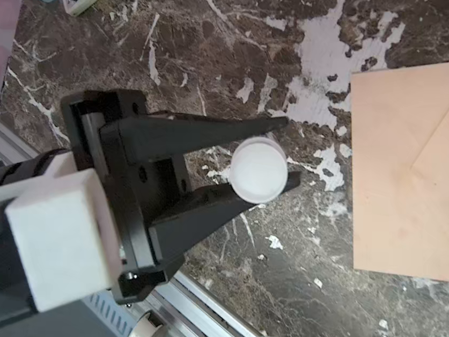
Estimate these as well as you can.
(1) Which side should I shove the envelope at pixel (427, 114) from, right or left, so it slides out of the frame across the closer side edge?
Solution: left
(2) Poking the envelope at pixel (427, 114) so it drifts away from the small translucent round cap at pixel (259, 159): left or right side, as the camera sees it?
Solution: left
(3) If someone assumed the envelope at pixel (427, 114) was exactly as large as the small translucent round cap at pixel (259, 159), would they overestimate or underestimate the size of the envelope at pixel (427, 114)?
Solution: underestimate
